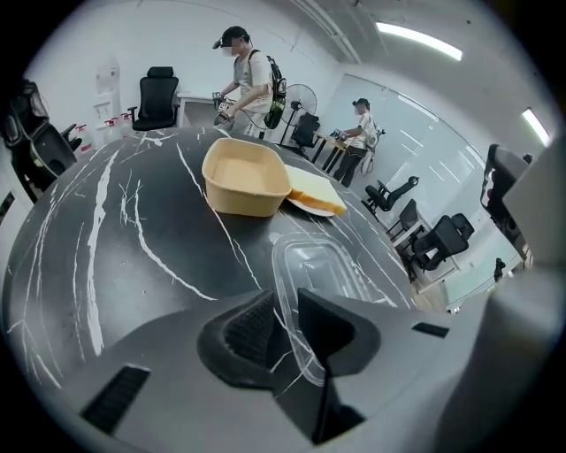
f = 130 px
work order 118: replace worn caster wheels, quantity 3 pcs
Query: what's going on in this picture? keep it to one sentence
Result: a gripper reaches over a dark marble-patterned table holding some food containers and a plate of what looks like sliced bread, with two people and some office chairs in the background.
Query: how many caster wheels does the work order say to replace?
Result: it says to replace 3 pcs.
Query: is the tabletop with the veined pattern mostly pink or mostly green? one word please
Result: black
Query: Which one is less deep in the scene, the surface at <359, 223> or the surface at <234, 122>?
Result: the surface at <359, 223>
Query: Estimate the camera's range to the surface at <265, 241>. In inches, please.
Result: approx. 6.2 in
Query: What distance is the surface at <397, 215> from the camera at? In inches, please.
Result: approx. 84.0 in
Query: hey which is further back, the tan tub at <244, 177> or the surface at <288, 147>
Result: the surface at <288, 147>
